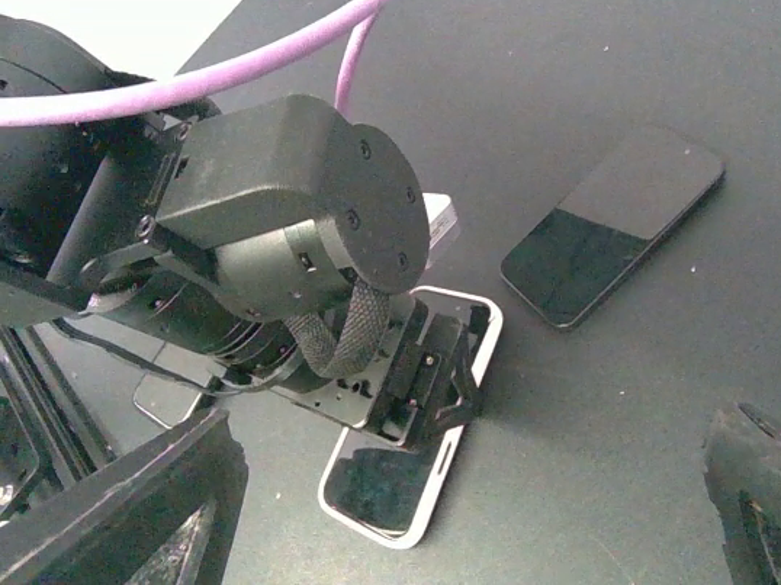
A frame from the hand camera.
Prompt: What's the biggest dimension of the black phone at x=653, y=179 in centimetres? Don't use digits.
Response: Fifteen centimetres

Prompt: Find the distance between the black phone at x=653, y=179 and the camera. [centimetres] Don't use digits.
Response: Thirty-six centimetres

